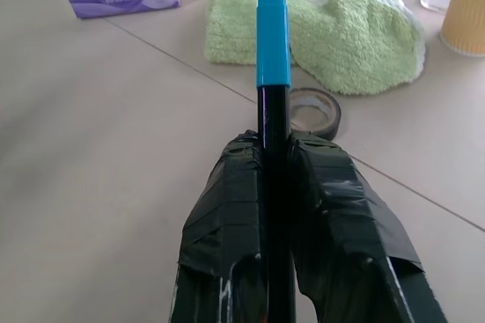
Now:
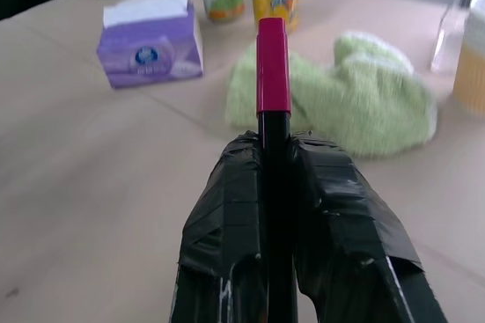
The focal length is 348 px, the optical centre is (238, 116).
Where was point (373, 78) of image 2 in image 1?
[363, 13]
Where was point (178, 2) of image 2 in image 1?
out of view
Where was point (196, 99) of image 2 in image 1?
[172, 31]
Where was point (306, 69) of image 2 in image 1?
[292, 1]
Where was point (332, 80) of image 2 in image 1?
[319, 14]
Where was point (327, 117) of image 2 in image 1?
[314, 53]
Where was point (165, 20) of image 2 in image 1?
out of view
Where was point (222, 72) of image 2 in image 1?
[199, 3]
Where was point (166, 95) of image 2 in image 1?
[139, 27]
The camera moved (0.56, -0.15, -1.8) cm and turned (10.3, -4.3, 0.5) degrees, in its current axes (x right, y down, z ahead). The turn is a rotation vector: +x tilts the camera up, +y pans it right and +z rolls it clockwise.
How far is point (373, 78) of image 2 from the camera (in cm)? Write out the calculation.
Same point in image 1: (363, 13)
Lens distortion: small
Corrected for the turn = (363, 13) rotated by (-10.3, 4.3, -0.5) degrees = (388, 75)
Shift in x = 388 - 373 = 15 px
Pixels from centre = 388 - 238 = 150 px
Depth = (focal length · move right - pixels from centre · move ahead) / shift = (348 · 0.56 - 150 · (-1.8)) / 15 = (194.88 - (-270)) / 15 = 464.88 / 15 = 31.0 cm
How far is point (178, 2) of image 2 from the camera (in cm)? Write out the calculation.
Same point in image 1: out of view, so can't triangulate
Depth ≈ 44.3 cm
